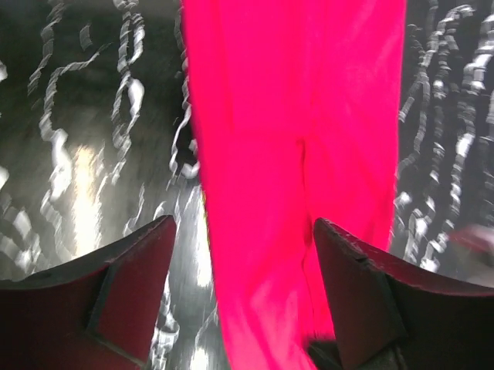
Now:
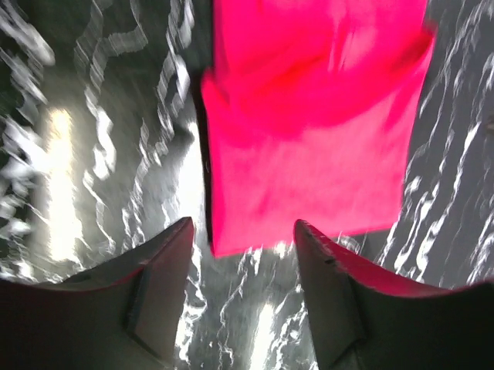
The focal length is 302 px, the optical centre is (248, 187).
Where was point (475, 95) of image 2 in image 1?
[461, 98]
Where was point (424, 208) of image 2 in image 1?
[420, 224]
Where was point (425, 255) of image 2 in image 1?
hidden
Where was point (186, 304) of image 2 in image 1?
[156, 330]
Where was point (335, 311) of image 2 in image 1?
on the gripper
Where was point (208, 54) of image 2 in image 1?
[162, 70]
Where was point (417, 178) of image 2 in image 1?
[407, 189]
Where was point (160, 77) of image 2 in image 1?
[114, 94]
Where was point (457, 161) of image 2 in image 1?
[451, 169]
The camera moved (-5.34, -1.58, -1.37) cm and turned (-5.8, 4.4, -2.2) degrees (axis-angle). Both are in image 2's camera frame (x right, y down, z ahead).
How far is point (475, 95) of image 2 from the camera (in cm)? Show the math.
Match in image 1: (461, 98)
Lens distortion: small
Without the rotation = (461, 98) rotated by (5.8, -4.4, 2.2) degrees = (438, 77)
Parallax in x = 438 - 475 = -37 px
Pixels from centre = 438 - 248 = 190 px
Depth = (focal length * move right - pixels from centre * move ahead) / parallax = (302 * (-5.34) - 190 * (-1.37)) / (-37) = (-1612.68 - (-260.3)) / (-37) = -1352.38 / (-37) = 36.6 cm
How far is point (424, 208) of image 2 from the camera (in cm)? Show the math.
Match in image 1: (420, 224)
Lens distortion: small
Without the rotation = (420, 224) rotated by (5.8, -4.4, 2.2) degrees = (388, 198)
Parallax in x = 388 - 424 = -36 px
Pixels from centre = 388 - 248 = 140 px
Depth = (focal length * move right - pixels from centre * move ahead) / parallax = (302 * (-5.34) - 140 * (-1.37)) / (-36) = (-1612.68 - (-191.8)) / (-36) = -1420.88 / (-36) = 39.5 cm
